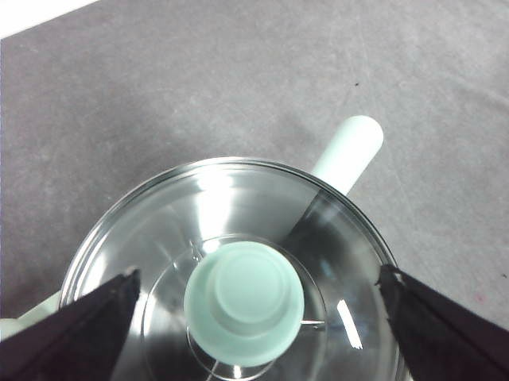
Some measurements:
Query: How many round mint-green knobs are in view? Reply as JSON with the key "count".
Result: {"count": 1}
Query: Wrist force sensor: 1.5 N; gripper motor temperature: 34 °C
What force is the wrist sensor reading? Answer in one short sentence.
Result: The wrist force sensor reads 1.5 N.
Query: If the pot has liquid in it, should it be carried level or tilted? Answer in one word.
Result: Level
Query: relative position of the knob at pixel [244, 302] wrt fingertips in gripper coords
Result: Left by 7 mm, down by 10 mm, forward by 0 mm
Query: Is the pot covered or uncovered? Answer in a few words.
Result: Covered with a lid
